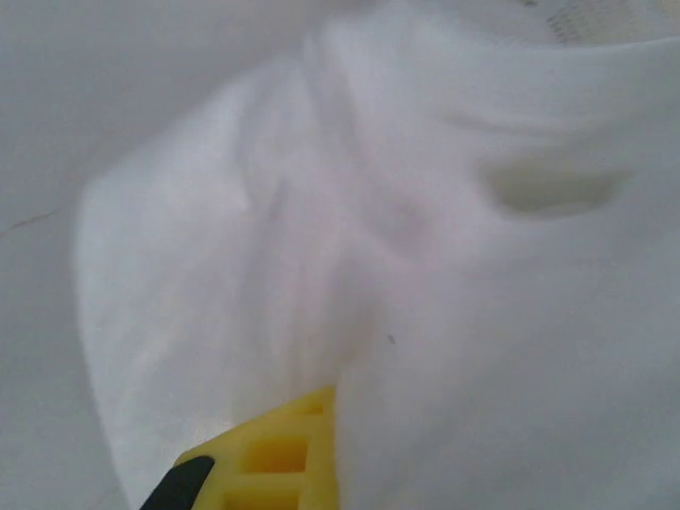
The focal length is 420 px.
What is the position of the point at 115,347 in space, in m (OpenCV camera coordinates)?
(-0.130, 0.054, 0.240)

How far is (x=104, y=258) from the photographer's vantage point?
25.8 centimetres

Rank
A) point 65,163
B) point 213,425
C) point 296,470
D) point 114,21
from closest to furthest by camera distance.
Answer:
point 296,470 → point 213,425 → point 65,163 → point 114,21

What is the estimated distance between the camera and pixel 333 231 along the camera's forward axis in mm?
289

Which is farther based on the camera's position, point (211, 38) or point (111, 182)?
point (211, 38)

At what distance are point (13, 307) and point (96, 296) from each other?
4.0 centimetres

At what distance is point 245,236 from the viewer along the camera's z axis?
0.289 metres

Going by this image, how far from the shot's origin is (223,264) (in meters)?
0.279

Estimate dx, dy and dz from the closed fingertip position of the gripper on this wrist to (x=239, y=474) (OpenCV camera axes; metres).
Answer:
(-0.016, -0.003, -0.034)

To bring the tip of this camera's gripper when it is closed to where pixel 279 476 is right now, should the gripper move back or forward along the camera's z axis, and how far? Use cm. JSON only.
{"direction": "back", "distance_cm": 3.4}

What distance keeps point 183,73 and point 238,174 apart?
10.7cm

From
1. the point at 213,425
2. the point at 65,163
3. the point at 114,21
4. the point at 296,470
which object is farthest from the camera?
the point at 114,21

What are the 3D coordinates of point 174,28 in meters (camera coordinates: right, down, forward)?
(-0.143, -0.195, 0.356)

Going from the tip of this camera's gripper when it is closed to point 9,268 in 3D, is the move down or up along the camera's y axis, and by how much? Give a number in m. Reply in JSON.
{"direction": "up", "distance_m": 0.027}

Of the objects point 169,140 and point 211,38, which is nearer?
point 169,140

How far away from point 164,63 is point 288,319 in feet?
0.781

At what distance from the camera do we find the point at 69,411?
0.219 m

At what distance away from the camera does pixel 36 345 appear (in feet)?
0.742

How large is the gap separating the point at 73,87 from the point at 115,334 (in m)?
0.187

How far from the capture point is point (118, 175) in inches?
11.16

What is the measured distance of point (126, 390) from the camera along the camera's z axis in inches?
9.15

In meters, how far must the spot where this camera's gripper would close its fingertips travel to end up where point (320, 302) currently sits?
0.170

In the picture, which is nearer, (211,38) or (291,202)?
(291,202)

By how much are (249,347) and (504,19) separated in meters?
0.553

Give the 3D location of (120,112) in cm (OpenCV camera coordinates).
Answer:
(-16.2, -10.5, 30.5)

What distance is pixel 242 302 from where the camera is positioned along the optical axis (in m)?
0.268

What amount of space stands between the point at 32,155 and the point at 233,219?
0.437 feet
